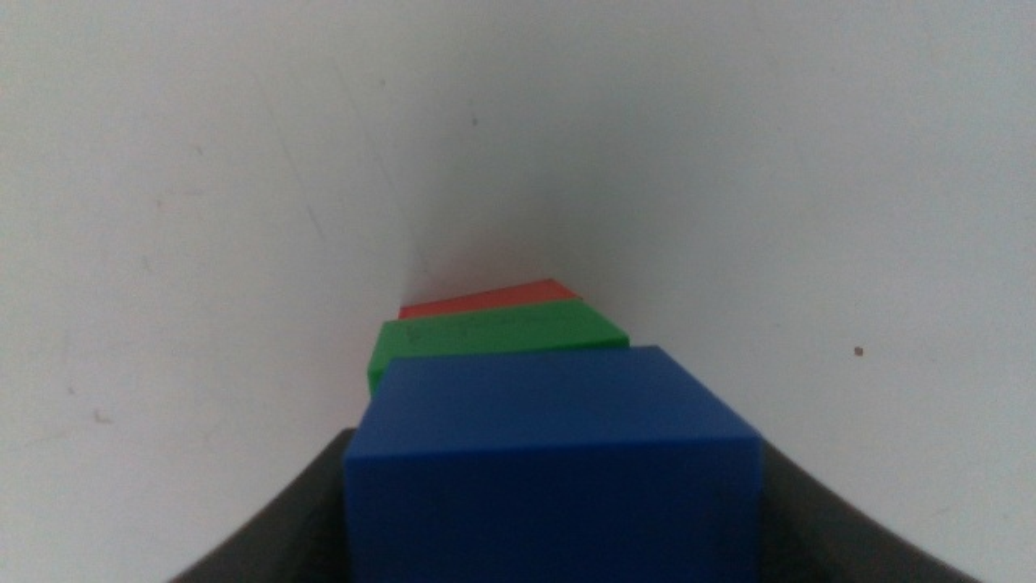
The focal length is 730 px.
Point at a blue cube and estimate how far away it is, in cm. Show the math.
Location: (552, 467)
Opposite edges: (345, 464), (761, 464)
Apparent size = 761 - 345 = 416 px
True size ≈ 5.5 cm
Depth = focal length · true size / apparent size = 730 · 5.5 / 416 = 9.7 cm
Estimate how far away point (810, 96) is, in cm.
24.0
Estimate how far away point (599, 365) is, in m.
0.149
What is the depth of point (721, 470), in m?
0.103
